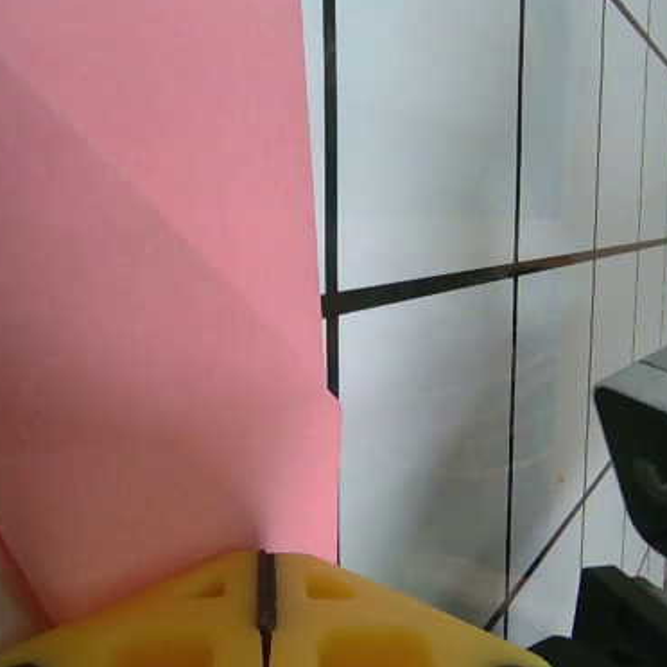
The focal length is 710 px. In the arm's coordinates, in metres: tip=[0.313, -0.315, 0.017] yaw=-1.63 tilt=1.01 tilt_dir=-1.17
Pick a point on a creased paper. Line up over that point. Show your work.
Creased paper: pixel (99, 289)
Spot straight below the gripper: (214, 570)
Error right in the picture ≈ -0.023 m
Error up in the picture ≈ 0.040 m
Picture right, in the arm's axes = (cos(yaw), sin(yaw)) = (cos(-1.63), sin(-1.63)) = (-0.059, -0.998)
Picture up, in the arm's axes = (-sin(yaw), cos(yaw)) = (0.998, -0.059)
Move = error right × picture right + error up × picture up = -0.023 × (-0.059, -0.998) + 0.040 × (0.998, -0.059) = (0.041, 0.021) m
Target = tip + move = (0.313, -0.315) + (0.041, 0.021) = (0.354, -0.294) m
Length of the move = √(0.041² + 0.021²) = 0.046 m
Lined up already (within 0.02 m)? 0.046 ≥ 0.02, so no
